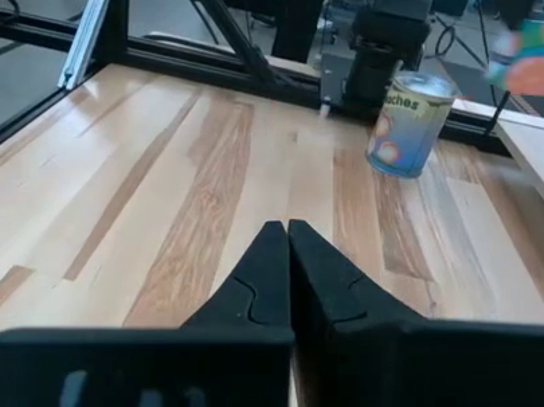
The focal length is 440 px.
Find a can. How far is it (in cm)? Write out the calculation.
Position in the image: (421, 96)
Endpoints: (388, 172), (429, 76)
Size in the image = √((429 - 388)² + (172 - 76)²) = 104 px
True size ≈ 11.3 cm
Depth = focal length × true size / size in the image = 440 × 11.3 / 104 = 47.8 cm
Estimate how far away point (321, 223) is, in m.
0.396
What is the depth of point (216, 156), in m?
0.465
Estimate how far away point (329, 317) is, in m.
0.066
